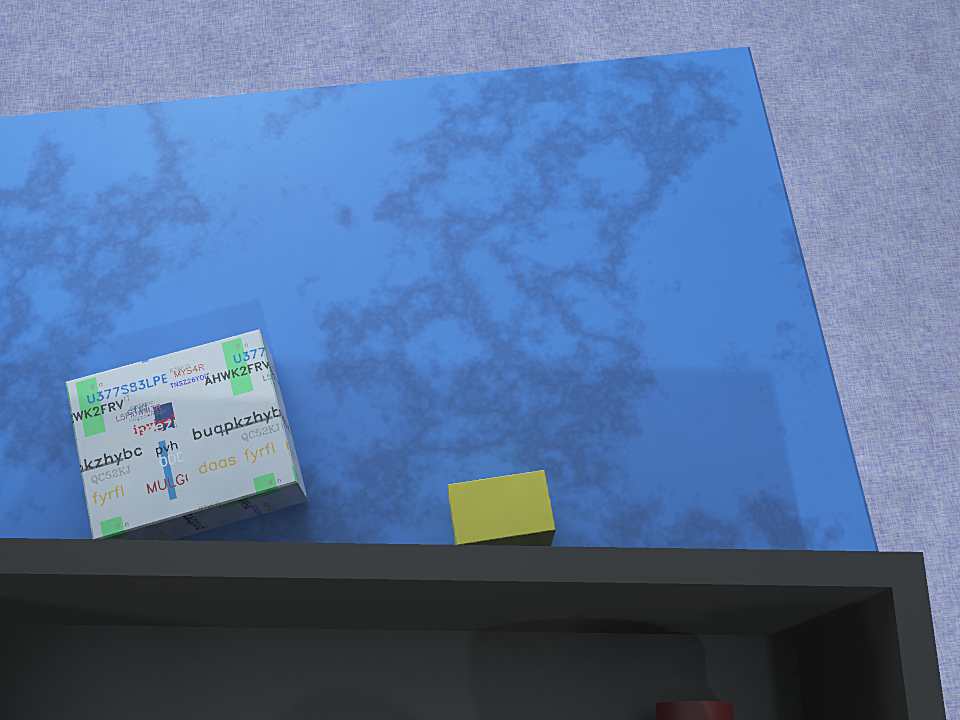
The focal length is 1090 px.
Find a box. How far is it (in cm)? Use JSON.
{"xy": [184, 441], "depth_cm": 46.9}
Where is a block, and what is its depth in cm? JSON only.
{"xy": [502, 511], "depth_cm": 45.8}
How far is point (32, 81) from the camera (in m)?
1.50
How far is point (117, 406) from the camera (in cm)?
47.5
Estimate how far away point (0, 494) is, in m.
0.49
